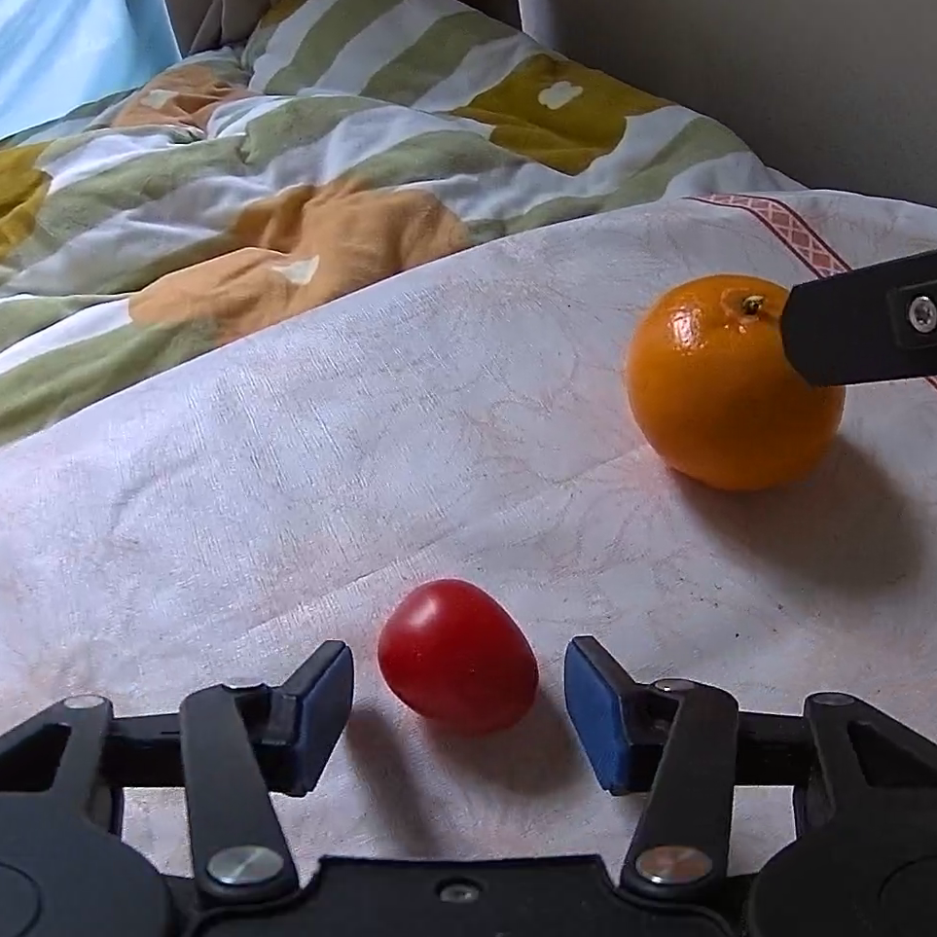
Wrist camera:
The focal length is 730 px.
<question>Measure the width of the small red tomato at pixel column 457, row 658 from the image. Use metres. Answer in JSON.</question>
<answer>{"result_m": 0.036}</answer>
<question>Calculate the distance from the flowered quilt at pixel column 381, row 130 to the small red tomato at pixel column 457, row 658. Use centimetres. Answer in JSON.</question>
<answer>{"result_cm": 64.5}</answer>
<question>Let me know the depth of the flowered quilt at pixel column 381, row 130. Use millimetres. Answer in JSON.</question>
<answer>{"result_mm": 653}</answer>
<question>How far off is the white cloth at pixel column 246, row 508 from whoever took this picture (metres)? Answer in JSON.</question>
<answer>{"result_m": 0.204}</answer>
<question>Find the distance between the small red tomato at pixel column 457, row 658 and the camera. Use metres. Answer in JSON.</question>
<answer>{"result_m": 0.148}</answer>
